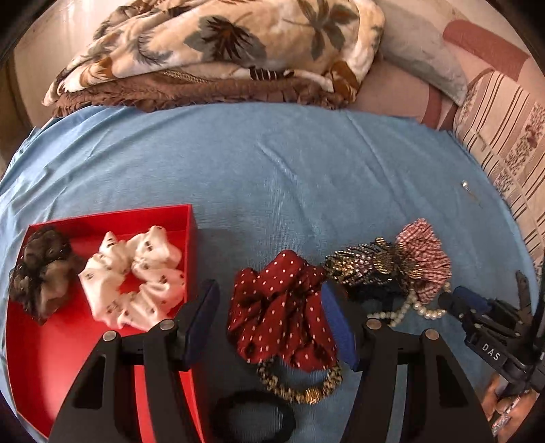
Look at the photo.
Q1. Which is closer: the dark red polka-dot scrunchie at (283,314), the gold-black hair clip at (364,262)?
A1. the dark red polka-dot scrunchie

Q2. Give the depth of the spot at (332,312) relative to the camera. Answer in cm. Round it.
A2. 9 cm

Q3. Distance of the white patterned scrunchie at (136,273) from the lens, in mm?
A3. 127 mm

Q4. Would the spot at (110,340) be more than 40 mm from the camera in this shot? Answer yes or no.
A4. yes

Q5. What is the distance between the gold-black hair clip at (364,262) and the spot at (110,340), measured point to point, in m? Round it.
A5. 0.17 m

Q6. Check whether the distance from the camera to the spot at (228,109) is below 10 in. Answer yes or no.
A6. no

